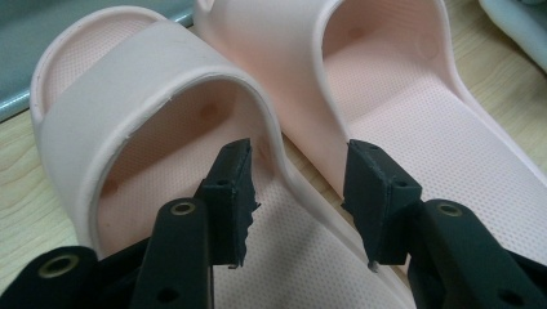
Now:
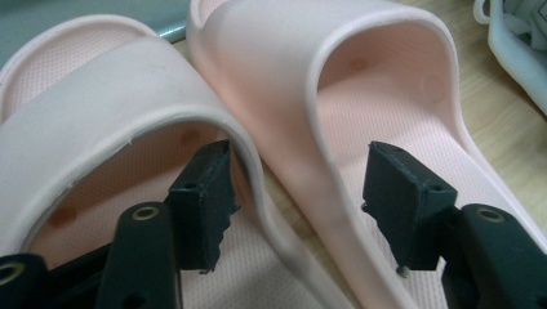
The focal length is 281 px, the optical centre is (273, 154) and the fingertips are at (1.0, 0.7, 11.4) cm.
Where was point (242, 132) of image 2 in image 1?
[261, 92]
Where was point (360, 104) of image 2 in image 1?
[361, 69]
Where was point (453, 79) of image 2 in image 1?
[445, 33]
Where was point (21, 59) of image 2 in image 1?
[52, 54]
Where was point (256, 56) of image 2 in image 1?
[264, 27]
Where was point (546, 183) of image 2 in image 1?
[542, 127]
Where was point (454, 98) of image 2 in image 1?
[448, 52]
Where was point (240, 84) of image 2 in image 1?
[251, 56]
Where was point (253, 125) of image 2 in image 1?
[268, 90]
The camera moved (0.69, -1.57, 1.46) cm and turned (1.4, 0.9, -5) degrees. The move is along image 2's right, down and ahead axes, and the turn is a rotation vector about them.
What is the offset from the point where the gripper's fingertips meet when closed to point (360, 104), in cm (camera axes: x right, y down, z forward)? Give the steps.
In image 1: (361, 69)
Lens distortion: small, but the parallax is too slight for a reliable depth
Estimated depth ≈ 17.3 cm
Right of the camera = (x - centre x) · depth / focal length = (360 - 273) · 17.3 / 281 = 5.4 cm
Down from the camera = (y - centre y) · depth / focal length = (104 - 154) · 17.3 / 281 = -3.1 cm
Offset = (right, down, depth) - fingertips = (5.4, -3.1, 17.3) - (1.0, 0.7, 11.4) = (4.4, -3.8, 5.9) cm
Is that point where the fingertips would close? no
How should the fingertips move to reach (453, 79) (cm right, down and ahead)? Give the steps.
In image 1: (445, 33)
Lens distortion: small
Corrected for the turn = (445, 33) rotated by (-1.4, -0.9, 5) degrees = (447, 57)
Parallax in y = 57 - 79 = -22 px
Pixels from centre = 57 - 154 = -97 px
Depth = (focal length · move down - pixels from centre · move ahead) / parallax = (281 · (-1.57) - (-97) · 1.46) / (-22) = (-441.17 - (-141.62)) / (-22) = -299.55 / (-22) = 13.6 cm
Right of the camera = (x - centre x) · depth / focal length = (453 - 273) · 13.6 / 281 = 8.7 cm
Down from the camera = (y - centre y) · depth / focal length = (79 - 154) · 13.6 / 281 = -3.6 cm
Offset = (right, down, depth) - fingertips = (8.7, -3.6, 13.6) - (1.0, 0.7, 11.4) = (7.7, -4.3, 2.2) cm
Is that point where the fingertips would close? no
